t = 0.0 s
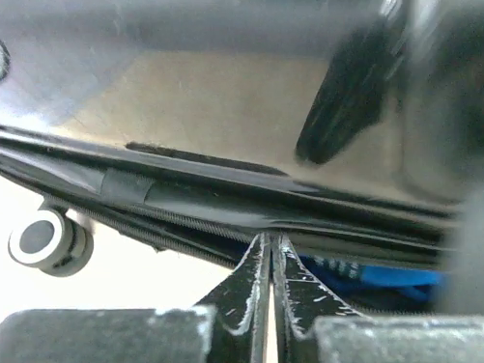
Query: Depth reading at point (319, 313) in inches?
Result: Roughly 3.0 inches from the viewpoint.
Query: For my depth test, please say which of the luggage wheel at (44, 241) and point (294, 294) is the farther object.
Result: The luggage wheel at (44, 241) is deeper.
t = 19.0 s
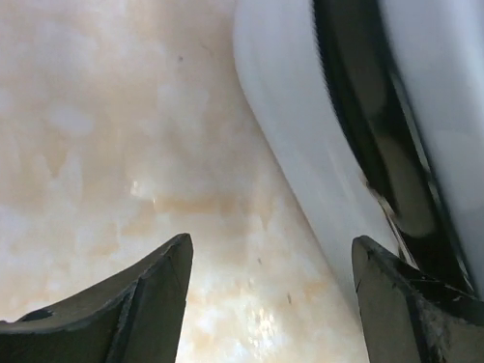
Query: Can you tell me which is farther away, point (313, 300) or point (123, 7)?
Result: Point (313, 300) is the more distant one.
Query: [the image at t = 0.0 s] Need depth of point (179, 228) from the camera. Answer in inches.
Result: Looks like 8.6 inches.
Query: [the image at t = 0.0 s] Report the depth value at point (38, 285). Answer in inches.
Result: Estimated at 14.7 inches.
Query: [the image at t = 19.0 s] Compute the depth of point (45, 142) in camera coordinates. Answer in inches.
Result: Point (45, 142) sits about 6.9 inches away.
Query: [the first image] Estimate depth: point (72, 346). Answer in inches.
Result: The camera is 1.3 inches from point (72, 346).
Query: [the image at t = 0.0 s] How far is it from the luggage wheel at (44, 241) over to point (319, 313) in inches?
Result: About 12.6 inches, straight-line.
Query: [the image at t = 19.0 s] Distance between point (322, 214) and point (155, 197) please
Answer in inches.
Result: ~3.6 inches
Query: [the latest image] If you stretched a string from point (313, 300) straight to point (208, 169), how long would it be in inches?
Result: About 4.3 inches.
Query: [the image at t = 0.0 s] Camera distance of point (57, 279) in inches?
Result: Point (57, 279) sits about 14.6 inches away.
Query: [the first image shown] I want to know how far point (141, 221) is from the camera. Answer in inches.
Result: I'd estimate 9.0 inches.
